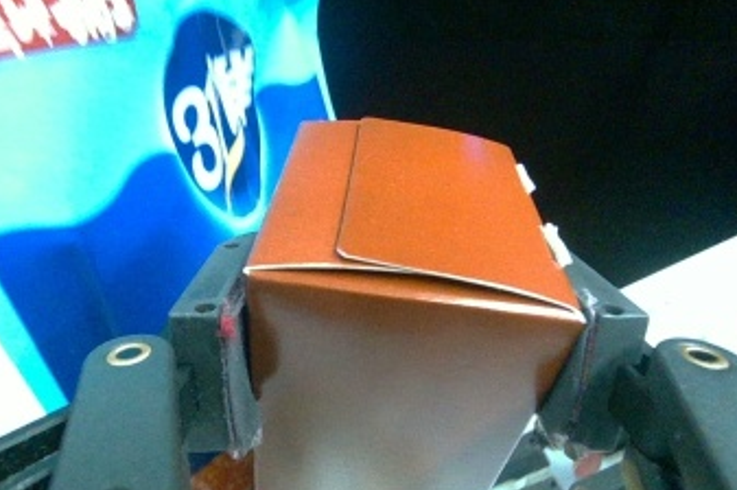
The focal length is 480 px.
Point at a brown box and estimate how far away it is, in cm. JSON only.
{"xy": [416, 318], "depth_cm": 7.6}
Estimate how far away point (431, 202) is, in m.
0.096
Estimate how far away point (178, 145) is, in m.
0.125
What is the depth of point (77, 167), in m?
0.095
